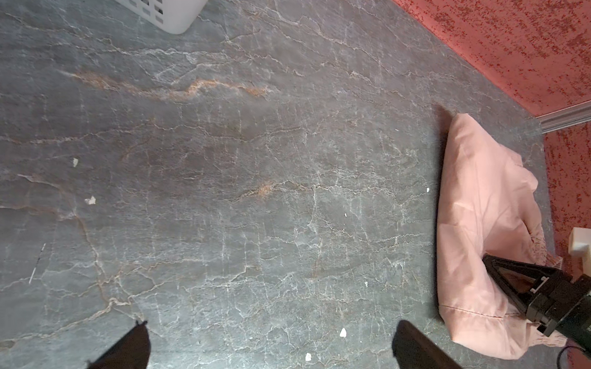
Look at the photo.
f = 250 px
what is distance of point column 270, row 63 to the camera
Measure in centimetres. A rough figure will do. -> 28
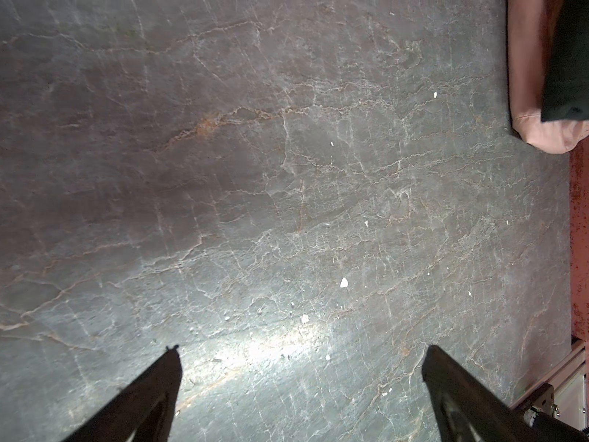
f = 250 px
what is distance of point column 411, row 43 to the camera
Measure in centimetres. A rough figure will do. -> 28
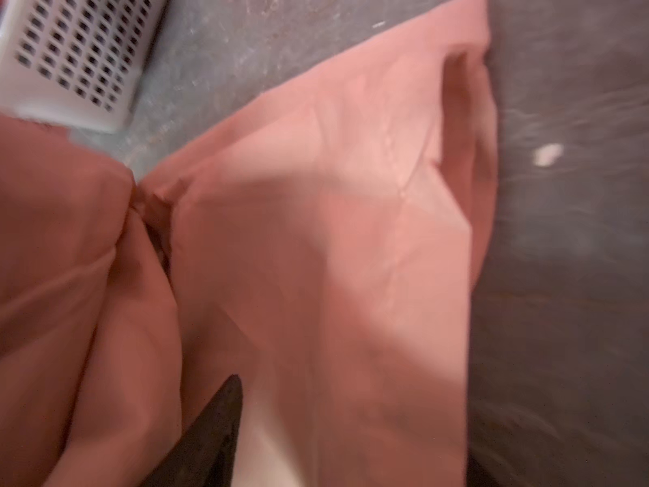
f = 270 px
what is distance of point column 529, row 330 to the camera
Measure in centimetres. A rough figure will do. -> 8
